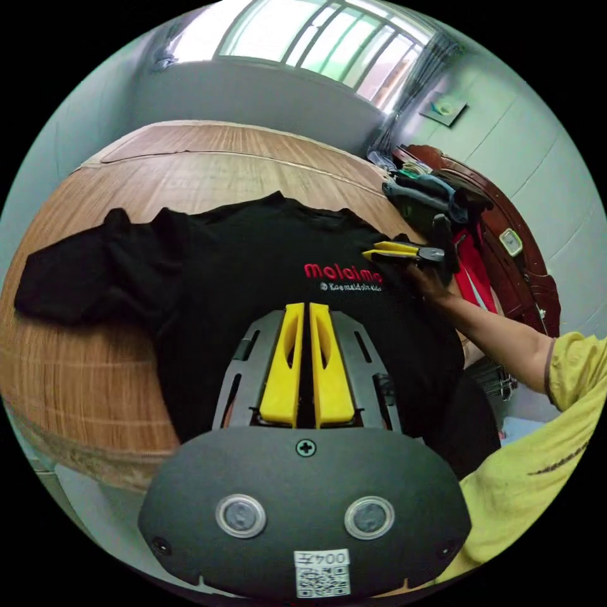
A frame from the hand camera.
Not the pixel distance, the real one: how far is the spot at pixel <231, 325> from the spot at pixel <177, 276>?
13.1 centimetres or so.
Depth to the spot at pixel <352, 177>, please.
It's about 94.2 centimetres away.
What's nearer the camera in this picture, the spot at pixel <326, 257> or the spot at pixel <167, 332>?
The spot at pixel <167, 332> sits closer.
